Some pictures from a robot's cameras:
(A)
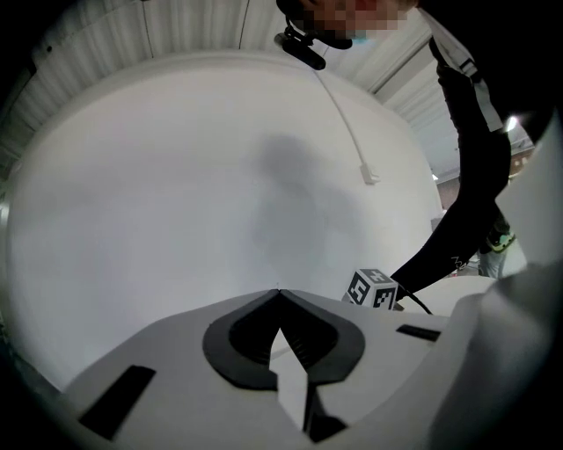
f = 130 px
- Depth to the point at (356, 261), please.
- Looks like 458mm.
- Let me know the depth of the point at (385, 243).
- Roughly 531mm from the viewpoint.
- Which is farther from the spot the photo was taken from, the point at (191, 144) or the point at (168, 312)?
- Probably the point at (191, 144).
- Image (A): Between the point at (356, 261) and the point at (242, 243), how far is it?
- roughly 421mm
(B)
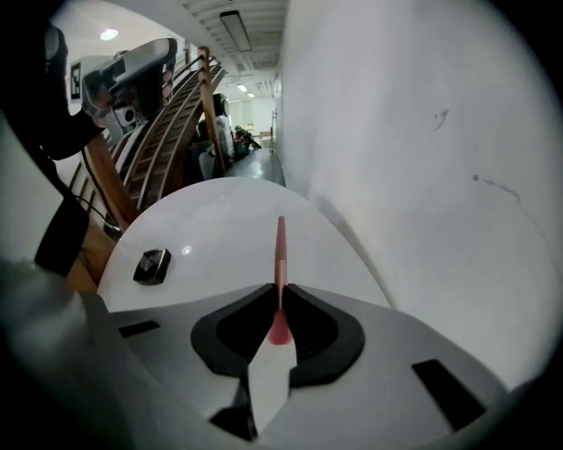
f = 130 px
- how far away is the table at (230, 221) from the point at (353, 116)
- It comes to 342mm.
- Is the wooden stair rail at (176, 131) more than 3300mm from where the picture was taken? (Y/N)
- N
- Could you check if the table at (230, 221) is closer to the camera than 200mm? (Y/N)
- N
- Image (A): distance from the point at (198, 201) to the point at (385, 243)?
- The distance is about 765mm.
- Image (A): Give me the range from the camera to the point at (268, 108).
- 452mm, roughly.
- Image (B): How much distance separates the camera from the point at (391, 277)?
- 153mm, roughly.
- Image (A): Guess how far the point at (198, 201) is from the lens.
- I'd estimate 329mm.
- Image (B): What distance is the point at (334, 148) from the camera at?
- Close to 318mm.
